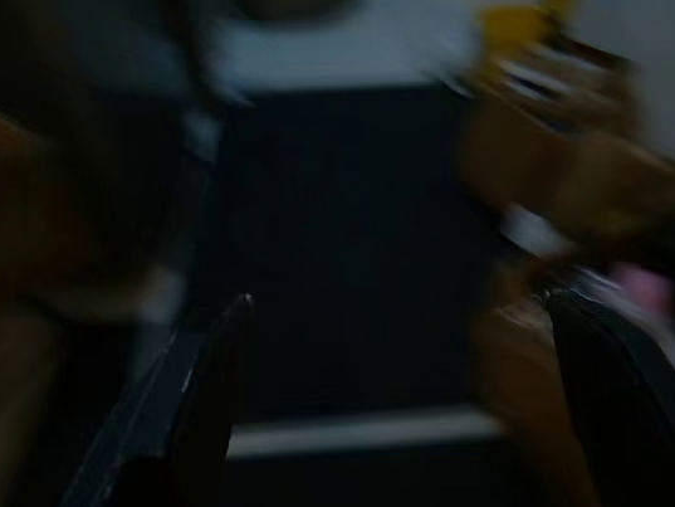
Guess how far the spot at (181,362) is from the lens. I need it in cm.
Roughly 8.2 centimeters from the viewpoint.

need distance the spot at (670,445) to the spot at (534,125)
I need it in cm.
I'd say 102.0 centimeters.

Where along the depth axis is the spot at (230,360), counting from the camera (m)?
Looks like 0.096 meters.

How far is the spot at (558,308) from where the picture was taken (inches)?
That's 4.1 inches.

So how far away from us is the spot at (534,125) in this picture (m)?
0.984 meters from the camera.

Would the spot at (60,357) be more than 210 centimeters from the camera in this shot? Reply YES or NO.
NO

